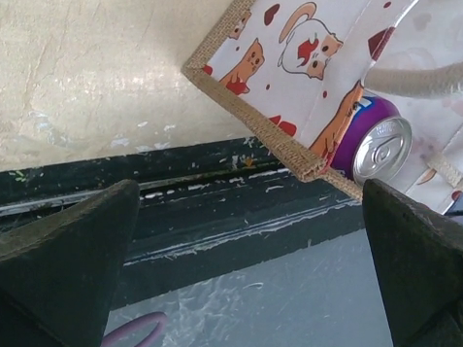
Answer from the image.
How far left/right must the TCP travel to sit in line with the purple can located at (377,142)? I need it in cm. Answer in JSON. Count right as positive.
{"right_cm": 7.7}
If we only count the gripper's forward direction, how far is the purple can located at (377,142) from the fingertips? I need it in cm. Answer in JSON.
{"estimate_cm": 7.3}
